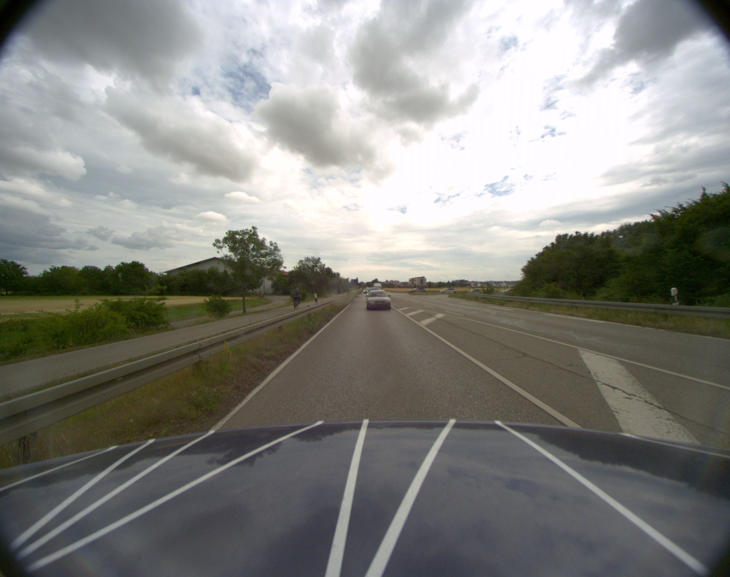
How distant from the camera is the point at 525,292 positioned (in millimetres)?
22060

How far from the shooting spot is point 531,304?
16.7 meters

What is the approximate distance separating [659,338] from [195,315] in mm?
28383

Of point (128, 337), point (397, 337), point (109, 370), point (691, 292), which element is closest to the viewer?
point (109, 370)

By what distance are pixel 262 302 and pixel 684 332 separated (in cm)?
4271

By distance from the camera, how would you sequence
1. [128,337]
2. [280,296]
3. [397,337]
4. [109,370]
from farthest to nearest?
[280,296]
[128,337]
[397,337]
[109,370]

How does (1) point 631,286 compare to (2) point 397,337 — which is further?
(1) point 631,286

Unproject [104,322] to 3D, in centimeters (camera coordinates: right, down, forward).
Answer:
(-982, 117, 963)

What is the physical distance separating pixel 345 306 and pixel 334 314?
6.41 m

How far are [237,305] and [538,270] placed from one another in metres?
36.0

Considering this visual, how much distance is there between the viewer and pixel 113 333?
9281 mm

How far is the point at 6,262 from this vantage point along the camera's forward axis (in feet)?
180

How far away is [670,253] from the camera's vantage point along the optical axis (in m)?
12.9

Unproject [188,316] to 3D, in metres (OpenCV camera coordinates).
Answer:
(-15.18, 2.14, 21.85)

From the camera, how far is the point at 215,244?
18.7 meters

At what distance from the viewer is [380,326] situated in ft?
36.6

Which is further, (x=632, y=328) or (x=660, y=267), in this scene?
(x=660, y=267)

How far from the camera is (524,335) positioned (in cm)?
823

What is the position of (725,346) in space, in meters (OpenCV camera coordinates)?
(8.85, 1.37, 6.33)

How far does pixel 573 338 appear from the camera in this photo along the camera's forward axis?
7.75 metres

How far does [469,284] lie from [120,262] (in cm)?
7471

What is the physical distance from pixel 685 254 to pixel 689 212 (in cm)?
433

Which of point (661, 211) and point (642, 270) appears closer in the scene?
point (642, 270)
